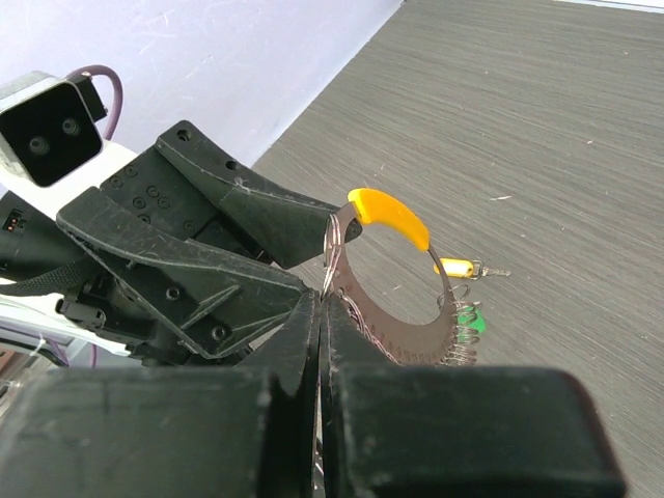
Verify: the spot at column 286, row 87 has smaller depth from the camera than the spot at column 190, row 50. Reply YES or NO.
Answer:
NO
Range to the spot at column 133, row 250?
Answer:
176 millimetres
From where this photo was taken, how far away is the spot at column 295, row 349?
Answer:
91 millimetres
Compared with the spot at column 637, row 216, is the spot at column 496, row 173 closer to the camera? Reply YES or NO.
Answer:
NO
Tell me the distance from the viewpoint to the spot at column 645, row 414.
Answer:
359 millimetres
